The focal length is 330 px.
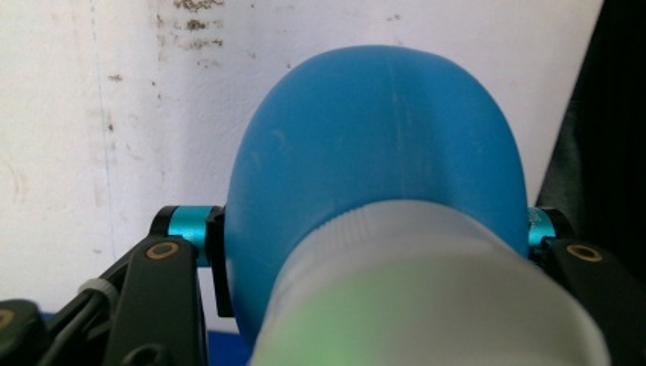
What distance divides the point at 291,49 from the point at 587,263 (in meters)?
0.179

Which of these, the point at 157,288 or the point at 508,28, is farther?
the point at 508,28

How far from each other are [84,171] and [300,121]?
8.09 inches

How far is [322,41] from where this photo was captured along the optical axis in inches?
7.91

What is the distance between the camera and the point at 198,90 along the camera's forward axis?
8.18 inches

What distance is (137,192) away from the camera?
0.746ft

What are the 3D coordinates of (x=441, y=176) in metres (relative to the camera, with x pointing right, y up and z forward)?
(0.030, 0.002, 0.083)

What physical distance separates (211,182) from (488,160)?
184 mm

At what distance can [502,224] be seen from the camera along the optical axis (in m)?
0.085

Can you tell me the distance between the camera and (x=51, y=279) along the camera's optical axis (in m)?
0.247

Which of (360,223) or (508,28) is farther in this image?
(508,28)

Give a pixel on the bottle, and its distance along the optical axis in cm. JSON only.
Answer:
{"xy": [380, 174], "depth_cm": 8.2}

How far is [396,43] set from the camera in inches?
7.99

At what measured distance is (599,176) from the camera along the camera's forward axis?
276mm

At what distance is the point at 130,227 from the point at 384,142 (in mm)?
219

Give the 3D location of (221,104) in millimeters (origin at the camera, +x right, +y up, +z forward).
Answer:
(-65, 50, 211)

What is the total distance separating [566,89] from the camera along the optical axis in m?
0.212

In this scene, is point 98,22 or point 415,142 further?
point 98,22
